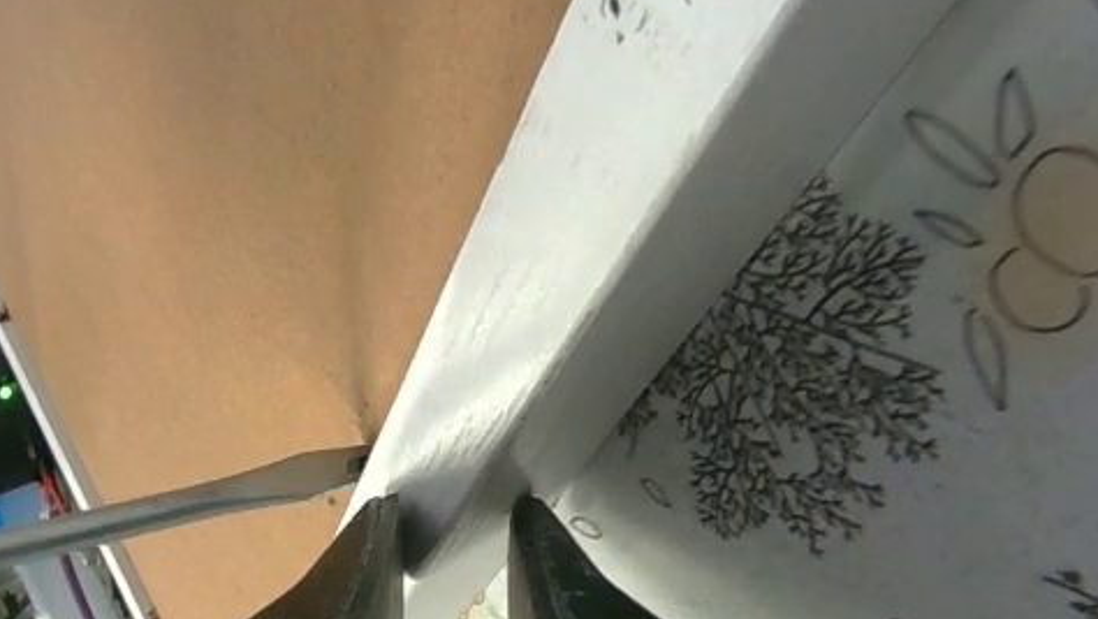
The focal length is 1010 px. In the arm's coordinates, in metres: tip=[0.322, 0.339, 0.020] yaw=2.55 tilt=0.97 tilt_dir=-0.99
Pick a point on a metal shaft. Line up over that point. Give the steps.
Metal shaft: at (320, 471)
Spot straight below the gripper: (458, 514)
Offset right in the picture: about -0.025 m
Offset up in the picture: about -0.002 m
Picture right, in the arm's axes = (cos(yaw), sin(yaw)) = (cos(2.55), sin(2.55)) = (-0.830, 0.558)
Picture up, in the arm's axes = (-sin(yaw), cos(yaw)) = (-0.558, -0.830)
Move = offset right * picture right + offset up * picture up = -0.025 * (-0.830, 0.558) + (-0.002) * (-0.558, -0.830) = (0.022, -0.012) m
New position = tip + move = (0.322, 0.339) + (0.022, -0.012) = (0.344, 0.327) m
Distance to move = sqrt(0.022^2 + (-0.012)^2) = 0.025 m
Already lined up (within 0.02 m)? 0.025 >= 0.02, so no
